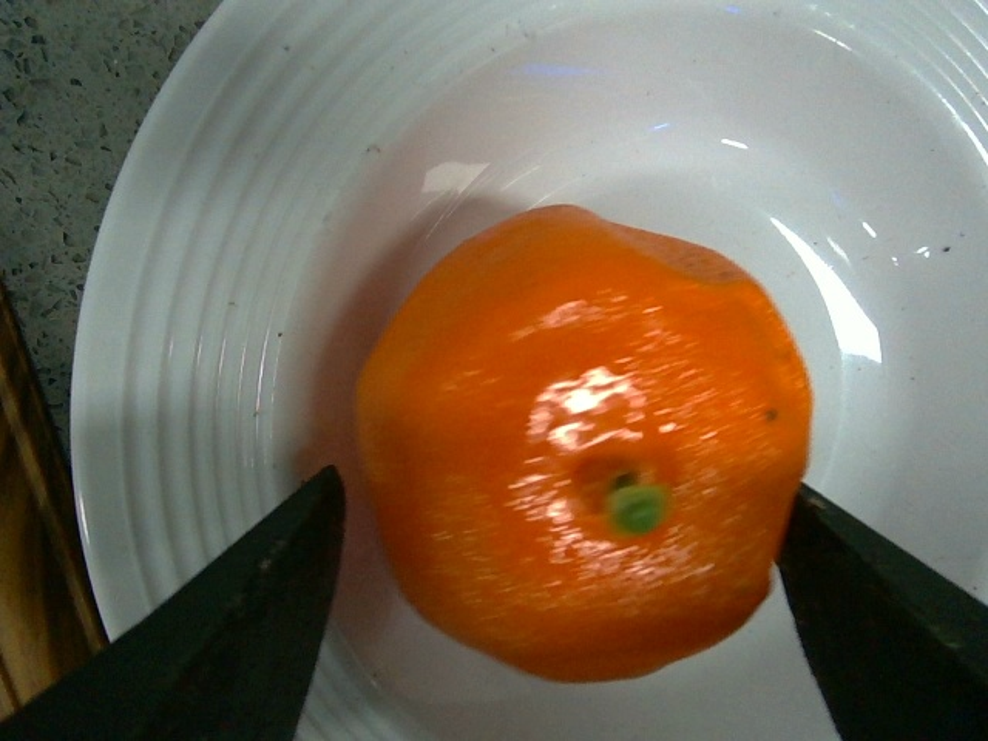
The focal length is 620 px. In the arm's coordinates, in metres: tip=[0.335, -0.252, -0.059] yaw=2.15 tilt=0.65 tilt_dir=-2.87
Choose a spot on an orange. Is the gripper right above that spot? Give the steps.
Orange: pixel (584, 394)
Going straight down, the gripper lands at: (555, 491)
Error right in the picture ≈ -0.005 m (measured parallel to the ground, though from here the point appears right of the landing spot)
Error up in the picture ≈ 0.015 m
Picture right, in the arm's axes = (cos(yaw), sin(yaw)) = (cos(2.15), sin(2.15)) = (-0.547, 0.837)
Picture up, in the arm's axes = (-sin(yaw), cos(yaw)) = (-0.837, -0.547)
Move = error right × picture right + error up × picture up = -0.005 × (-0.547, 0.837) + 0.015 × (-0.837, -0.547) = (-0.010, -0.012) m
Goal = tip + move = (0.335, -0.252) + (-0.010, -0.012) = (0.325, -0.264) m
Distance to move = √((-0.010)² + (-0.012)²) = 0.016 m
Lined up (within 0.02 m)? 0.016 < 0.02, so yes
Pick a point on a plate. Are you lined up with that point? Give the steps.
Plate: pixel (328, 142)
Going straight down, the gripper lands at: (555, 491)
Error right in the picture ≈ -0.039 m
Error up in the picture ≈ 0.057 m
Picture right, in the arm's axes = (cos(yaw), sin(yaw)) = (cos(2.15), sin(2.15)) = (-0.547, 0.837)
Picture up, in the arm's axes = (-sin(yaw), cos(yaw)) = (-0.837, -0.547)
Move = error right × picture right + error up × picture up = -0.039 × (-0.547, 0.837) + 0.057 × (-0.837, -0.547) = (-0.026, -0.064) m
Goal = tip + move = (0.335, -0.252) + (-0.026, -0.064) = (0.309, -0.316) m
Distance to move = √((-0.026)² + (-0.064)²) = 0.069 m
Lined up (within 0.02 m)? 0.069 ≥ 0.02, so no
